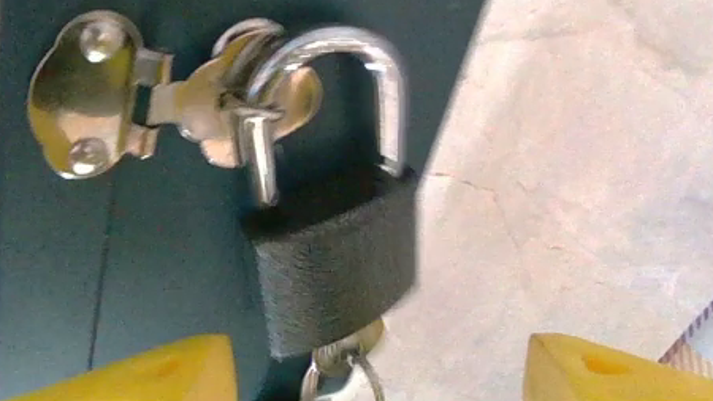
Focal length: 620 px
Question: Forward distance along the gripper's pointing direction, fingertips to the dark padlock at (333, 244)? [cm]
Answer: 1.5 cm

